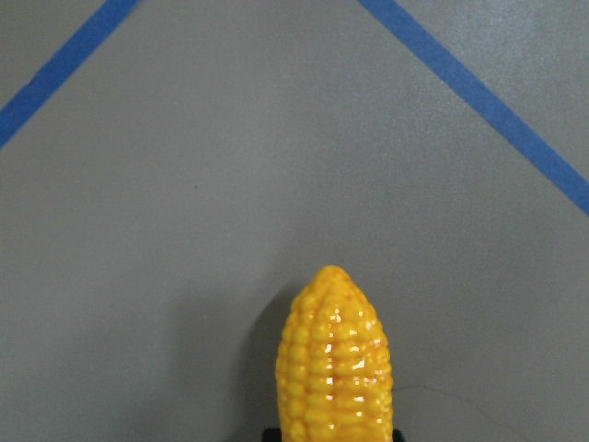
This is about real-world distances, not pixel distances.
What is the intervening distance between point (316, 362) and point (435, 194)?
0.280 feet

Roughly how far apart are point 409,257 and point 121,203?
11.3cm

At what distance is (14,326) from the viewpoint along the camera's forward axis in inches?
6.29

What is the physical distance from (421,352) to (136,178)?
13.0 cm

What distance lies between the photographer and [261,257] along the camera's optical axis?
165mm

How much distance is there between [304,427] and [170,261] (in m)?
0.079

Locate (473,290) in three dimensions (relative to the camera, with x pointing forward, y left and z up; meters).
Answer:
(0.170, -0.072, -0.028)

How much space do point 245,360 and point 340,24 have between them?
136mm

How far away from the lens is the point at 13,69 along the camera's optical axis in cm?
15.9

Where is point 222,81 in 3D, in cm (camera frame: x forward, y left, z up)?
(16.3, 2.8, 5.3)

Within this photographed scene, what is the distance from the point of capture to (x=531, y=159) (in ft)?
0.560

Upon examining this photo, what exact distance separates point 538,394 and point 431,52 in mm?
144

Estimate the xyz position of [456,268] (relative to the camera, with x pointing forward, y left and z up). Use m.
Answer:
(0.169, -0.064, -0.020)

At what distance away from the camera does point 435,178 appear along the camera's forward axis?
0.553 feet

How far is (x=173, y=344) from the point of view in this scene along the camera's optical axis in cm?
16.3

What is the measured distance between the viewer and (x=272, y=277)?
0.542 ft

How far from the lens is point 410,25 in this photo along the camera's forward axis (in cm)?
16.7

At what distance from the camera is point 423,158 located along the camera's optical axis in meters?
0.168
